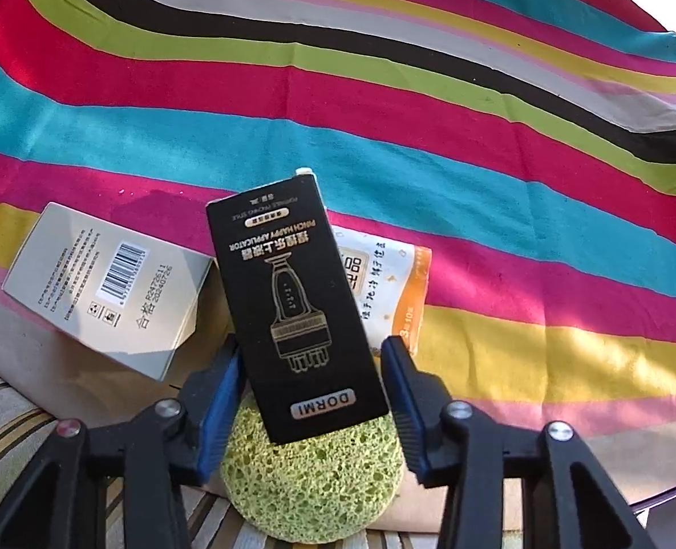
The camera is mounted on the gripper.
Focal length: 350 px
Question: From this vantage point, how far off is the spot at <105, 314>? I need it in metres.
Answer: 0.108 m

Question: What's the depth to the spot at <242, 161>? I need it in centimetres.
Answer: 20.2 cm

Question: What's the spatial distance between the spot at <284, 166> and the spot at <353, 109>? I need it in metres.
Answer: 0.074 m

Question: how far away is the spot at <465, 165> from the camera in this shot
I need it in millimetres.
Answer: 221 mm

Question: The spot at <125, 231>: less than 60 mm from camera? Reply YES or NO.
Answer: NO

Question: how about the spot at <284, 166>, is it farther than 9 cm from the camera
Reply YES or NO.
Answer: YES

